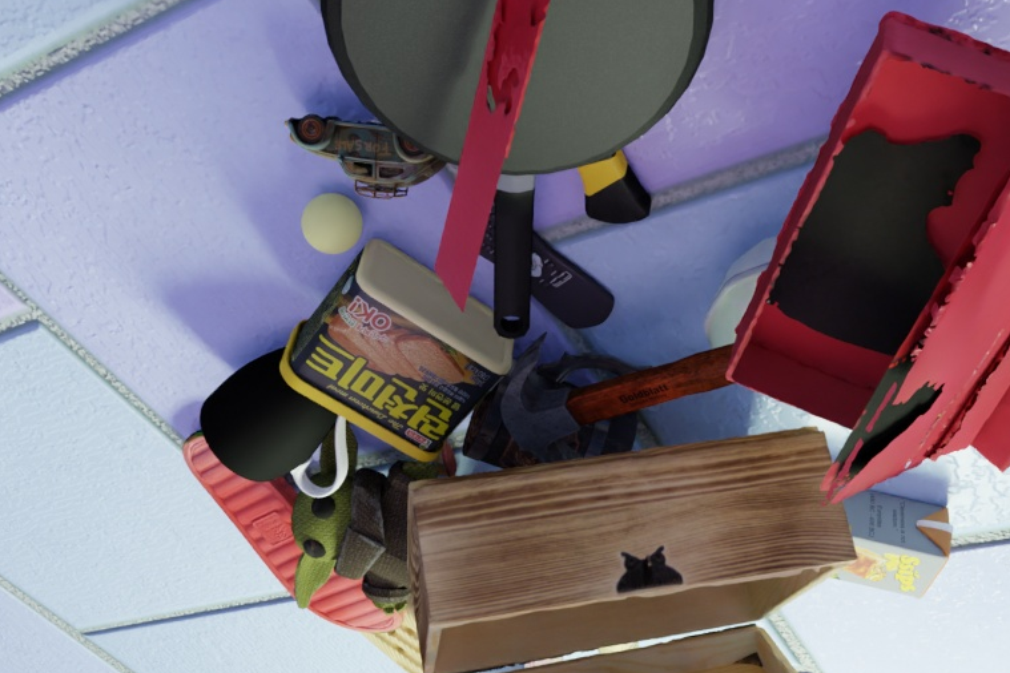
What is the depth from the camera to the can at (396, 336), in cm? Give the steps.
Edge pixels: (320, 303), (476, 402)
Actual size across the view ≈ 13.0 cm
Size in pixels = √((476 - 320)² + (402 - 303)²) = 185 px
Focal length ≈ 1220 px
Depth = focal length × actual size / size in pixels = 1220 × 13.0 / 185 = 85.7 cm
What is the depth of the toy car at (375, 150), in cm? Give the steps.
Edge pixels: (290, 118), (411, 188)
Actual size across the view ≈ 8.5 cm
Size in pixels = √((411 - 290)² + (188 - 118)²) = 140 px
Depth = focal length × actual size / size in pixels = 1220 × 8.5 / 140 = 74.1 cm
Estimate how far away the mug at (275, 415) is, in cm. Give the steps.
Edge pixels: (218, 460), (299, 393)
Actual size across the view ≈ 8.0 cm
Size in pixels = √((299 - 218)² + (460 - 393)²) = 105 px
Depth = focal length × actual size / size in pixels = 1220 × 8.0 / 105 = 93.0 cm
